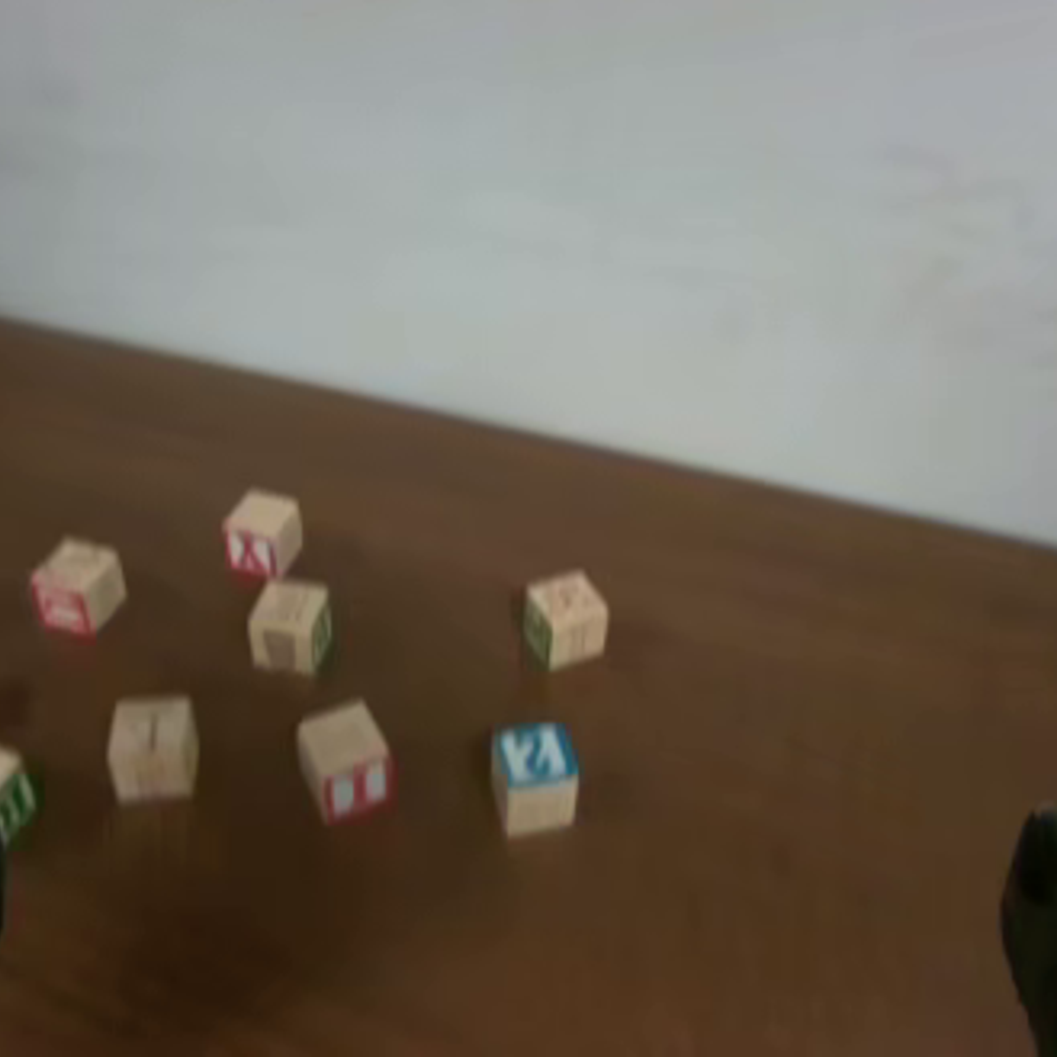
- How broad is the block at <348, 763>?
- Close to 3 centimeters.
